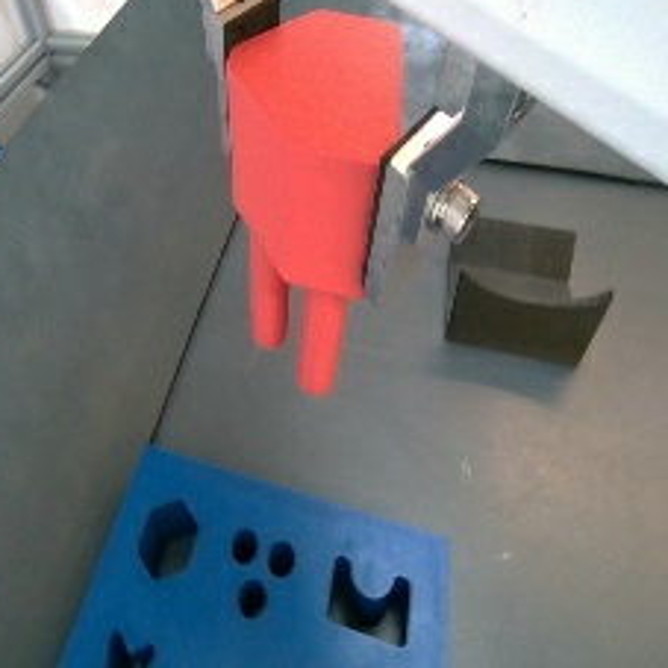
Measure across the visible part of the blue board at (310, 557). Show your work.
Actual size ≈ 23.6 cm
Edge pixels: (101, 557), (448, 557)
Size in the image = 448 - 101 = 347 px
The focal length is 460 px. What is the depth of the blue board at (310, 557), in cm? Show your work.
Distance from the camera = focal length * actual size / size in the image = 460 * 23.6 / 347 = 31.3 cm
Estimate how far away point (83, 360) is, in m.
0.386
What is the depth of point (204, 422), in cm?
42.4
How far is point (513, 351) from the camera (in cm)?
43.6
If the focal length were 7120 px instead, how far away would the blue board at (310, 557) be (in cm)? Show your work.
Distance from the camera = focal length * actual size / size in the image = 7120 * 23.6 / 347 = 484.2 cm
